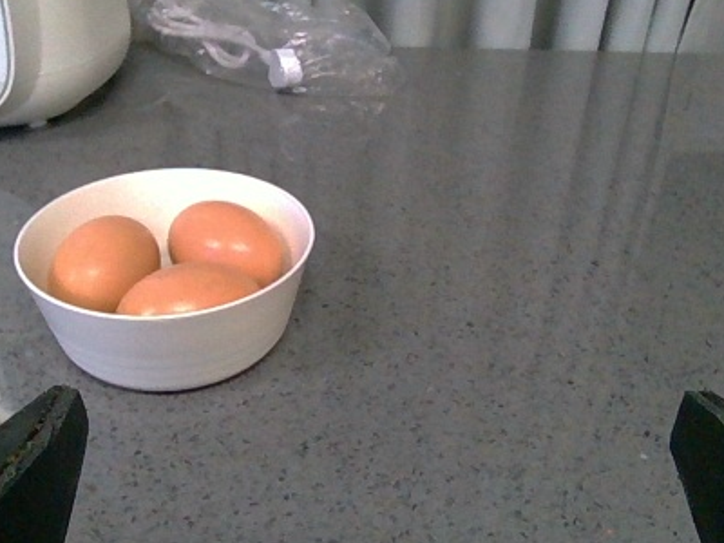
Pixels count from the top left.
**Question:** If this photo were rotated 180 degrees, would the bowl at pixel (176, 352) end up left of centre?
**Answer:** No

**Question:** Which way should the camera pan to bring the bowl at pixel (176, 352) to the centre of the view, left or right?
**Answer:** Left

